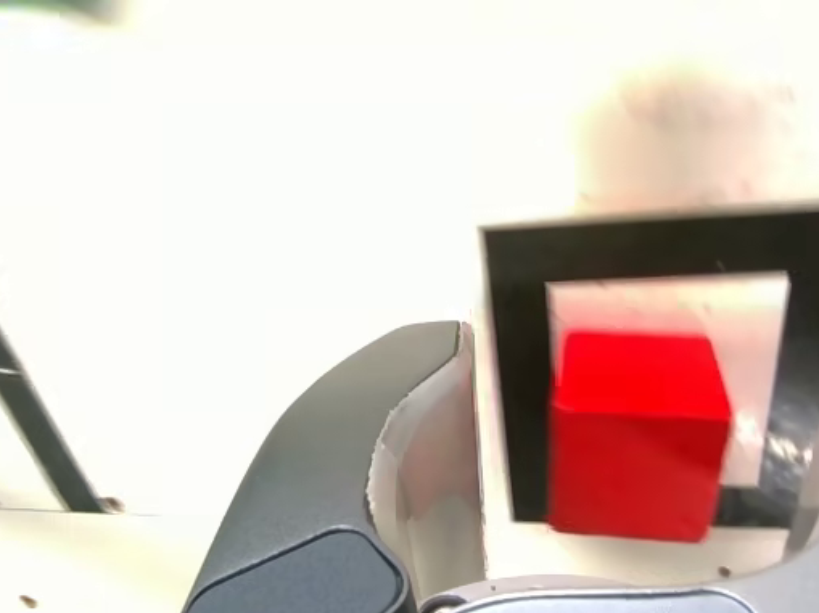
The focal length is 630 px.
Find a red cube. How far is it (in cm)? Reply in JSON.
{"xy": [641, 414], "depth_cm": 14.5}
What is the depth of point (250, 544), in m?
0.07
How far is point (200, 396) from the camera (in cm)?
21.7
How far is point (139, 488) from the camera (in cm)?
24.8
